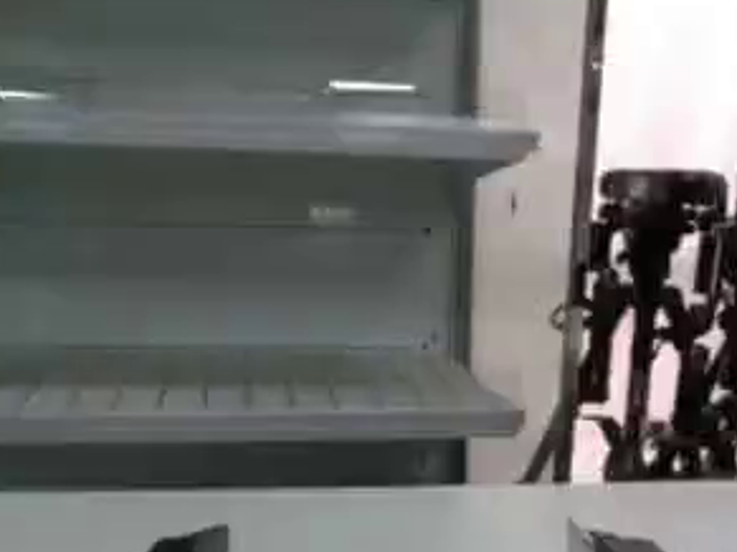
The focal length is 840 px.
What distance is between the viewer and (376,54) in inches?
57.30

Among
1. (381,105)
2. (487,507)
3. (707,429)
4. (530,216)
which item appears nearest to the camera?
(487,507)

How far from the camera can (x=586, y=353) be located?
1426 millimetres

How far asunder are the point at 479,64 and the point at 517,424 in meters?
0.681

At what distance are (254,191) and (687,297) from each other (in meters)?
0.716

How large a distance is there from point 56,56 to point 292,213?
45.1 cm

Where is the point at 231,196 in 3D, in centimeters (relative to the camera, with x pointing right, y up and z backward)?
(-22.6, 12.9, -139.3)

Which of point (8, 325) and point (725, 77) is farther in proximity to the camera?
point (725, 77)

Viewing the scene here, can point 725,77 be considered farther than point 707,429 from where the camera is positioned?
Yes

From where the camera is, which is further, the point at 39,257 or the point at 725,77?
the point at 725,77

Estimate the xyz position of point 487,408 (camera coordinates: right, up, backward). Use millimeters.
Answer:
(160, -180, -1119)

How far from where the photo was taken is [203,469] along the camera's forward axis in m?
1.379

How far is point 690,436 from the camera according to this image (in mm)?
1193

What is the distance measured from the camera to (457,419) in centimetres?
109.8

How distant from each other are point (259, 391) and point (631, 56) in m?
1.061

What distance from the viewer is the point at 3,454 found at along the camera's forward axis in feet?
4.353

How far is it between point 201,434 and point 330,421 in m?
0.166

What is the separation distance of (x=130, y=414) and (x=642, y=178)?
0.818 m

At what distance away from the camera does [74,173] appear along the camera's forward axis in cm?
134.8

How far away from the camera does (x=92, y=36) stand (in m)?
1.367

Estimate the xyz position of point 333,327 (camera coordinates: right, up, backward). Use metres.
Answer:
(-0.062, -0.091, -1.439)

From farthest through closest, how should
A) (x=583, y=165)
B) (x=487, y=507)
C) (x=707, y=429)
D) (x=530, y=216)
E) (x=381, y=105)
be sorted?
1. (x=381, y=105)
2. (x=707, y=429)
3. (x=530, y=216)
4. (x=583, y=165)
5. (x=487, y=507)

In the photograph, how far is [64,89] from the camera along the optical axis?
1363 mm
